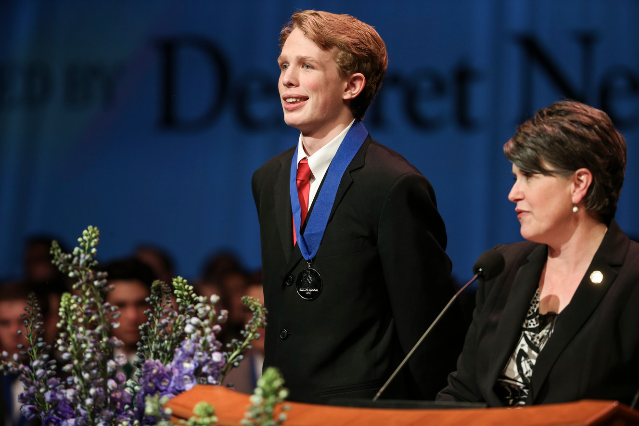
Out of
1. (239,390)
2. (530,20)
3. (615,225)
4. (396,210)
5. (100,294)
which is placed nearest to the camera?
(100,294)

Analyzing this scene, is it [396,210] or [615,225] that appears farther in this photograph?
[396,210]

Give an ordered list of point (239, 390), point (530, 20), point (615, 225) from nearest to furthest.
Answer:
point (615, 225) → point (239, 390) → point (530, 20)

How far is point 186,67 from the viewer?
9.47m

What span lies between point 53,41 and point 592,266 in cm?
665

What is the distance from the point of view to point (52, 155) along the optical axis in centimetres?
984

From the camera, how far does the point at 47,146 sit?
9836mm

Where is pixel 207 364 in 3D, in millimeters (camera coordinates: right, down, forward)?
(-226, 305, 2986)

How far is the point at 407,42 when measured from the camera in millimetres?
9125

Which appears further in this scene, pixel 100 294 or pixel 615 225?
pixel 615 225

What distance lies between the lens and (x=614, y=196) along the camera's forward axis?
12.2ft

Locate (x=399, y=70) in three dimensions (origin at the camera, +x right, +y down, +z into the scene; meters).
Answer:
(0.49, -0.87, 9.07)

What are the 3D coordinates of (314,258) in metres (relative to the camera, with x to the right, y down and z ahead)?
(-0.01, 0.14, 4.59)

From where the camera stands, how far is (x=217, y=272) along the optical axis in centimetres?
899

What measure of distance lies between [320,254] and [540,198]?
3.44ft

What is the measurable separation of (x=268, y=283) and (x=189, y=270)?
451 cm

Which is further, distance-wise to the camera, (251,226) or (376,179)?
(251,226)

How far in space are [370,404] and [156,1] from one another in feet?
22.9

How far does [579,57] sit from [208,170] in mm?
2434

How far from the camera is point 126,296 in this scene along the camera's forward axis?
6.61 metres

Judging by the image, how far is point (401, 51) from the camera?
9.11 metres

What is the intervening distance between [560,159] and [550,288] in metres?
0.37

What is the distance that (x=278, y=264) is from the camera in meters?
4.71
